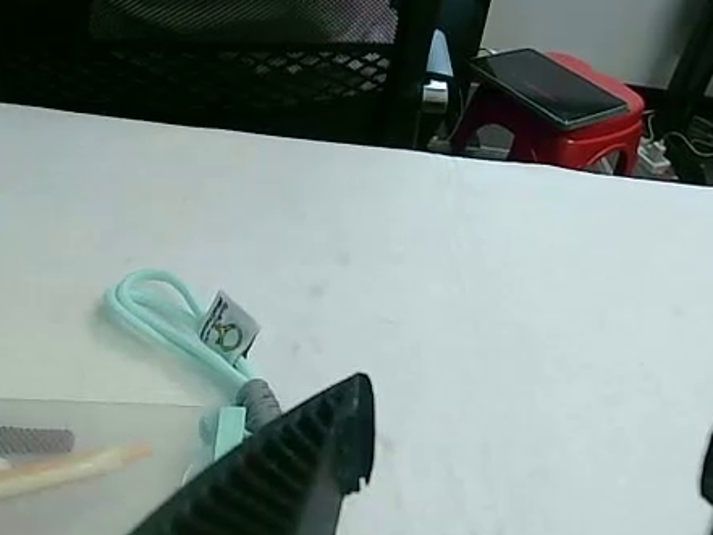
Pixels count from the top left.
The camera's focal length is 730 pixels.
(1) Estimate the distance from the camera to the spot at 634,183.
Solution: 51.4 cm
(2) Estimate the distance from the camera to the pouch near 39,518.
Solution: 28.2 cm
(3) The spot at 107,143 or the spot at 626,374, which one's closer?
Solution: The spot at 626,374
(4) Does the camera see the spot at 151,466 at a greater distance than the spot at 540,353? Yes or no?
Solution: No
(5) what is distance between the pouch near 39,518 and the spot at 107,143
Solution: 26.0 cm
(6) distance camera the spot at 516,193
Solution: 48.6 cm
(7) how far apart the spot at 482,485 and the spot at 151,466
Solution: 13.7 cm
